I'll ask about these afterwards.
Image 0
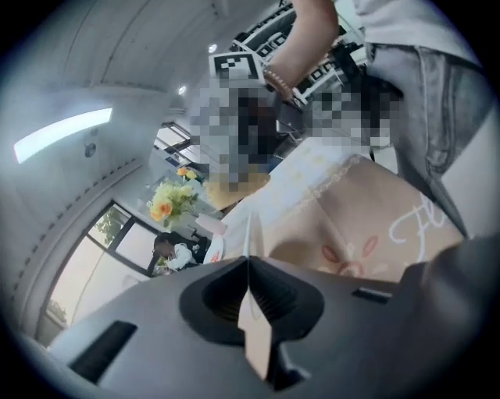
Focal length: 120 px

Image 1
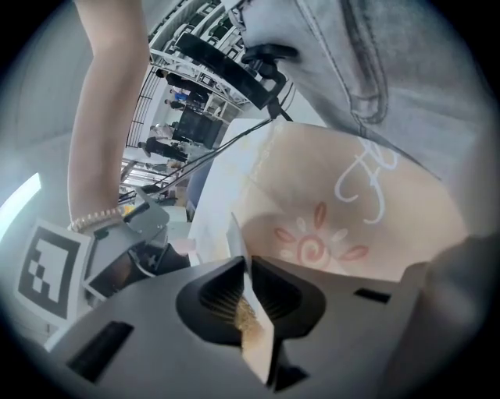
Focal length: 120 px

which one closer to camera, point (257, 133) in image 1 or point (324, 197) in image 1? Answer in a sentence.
Point (324, 197) in image 1 sits closer.
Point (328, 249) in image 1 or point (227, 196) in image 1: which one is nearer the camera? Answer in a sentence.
Point (328, 249) in image 1 is in front.
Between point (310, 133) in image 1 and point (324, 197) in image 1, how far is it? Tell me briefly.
Roughly 110 millimeters in a straight line.
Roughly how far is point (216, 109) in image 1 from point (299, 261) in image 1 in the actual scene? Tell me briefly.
About 2781 millimeters apart.
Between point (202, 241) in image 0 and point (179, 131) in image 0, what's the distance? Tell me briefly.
Straight line: 3752 millimeters.
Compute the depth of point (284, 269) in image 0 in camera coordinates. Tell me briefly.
Depth: 77 millimeters.
